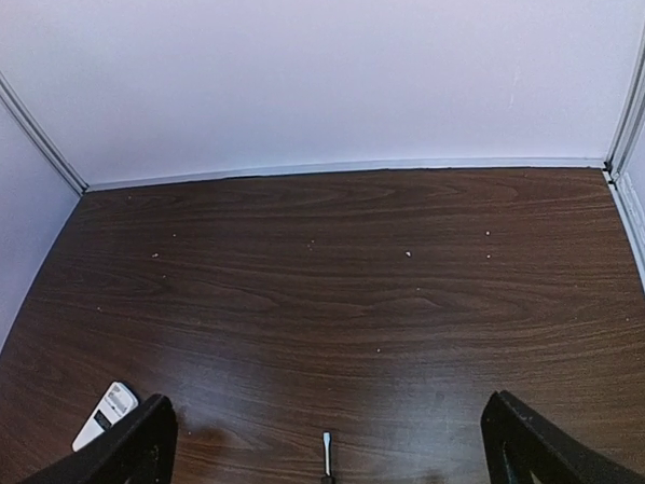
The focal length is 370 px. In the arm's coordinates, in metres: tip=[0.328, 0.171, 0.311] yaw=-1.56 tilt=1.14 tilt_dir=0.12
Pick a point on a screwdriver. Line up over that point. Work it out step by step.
Screwdriver: at (327, 474)
Going straight down, the gripper lands at: (401, 465)
Offset right in the image: about -0.078 m
Offset up in the image: about -0.005 m
Image right, in the arm's axes = (cos(yaw), sin(yaw)) = (cos(-1.56), sin(-1.56)) = (0.011, -1.000)
Image up, in the arm's axes = (-sin(yaw), cos(yaw)) = (1.000, 0.011)
Move = offset right * image right + offset up * image up = -0.078 * (0.011, -1.000) + (-0.005) * (1.000, 0.011) = (-0.006, 0.078) m
Target = tip + move = (0.328, 0.171) + (-0.006, 0.078) = (0.322, 0.249) m
Length of the move = sqrt((-0.006)^2 + 0.078^2) = 0.078 m
Already lined up (within 0.02 m)? 0.078 >= 0.02, so no
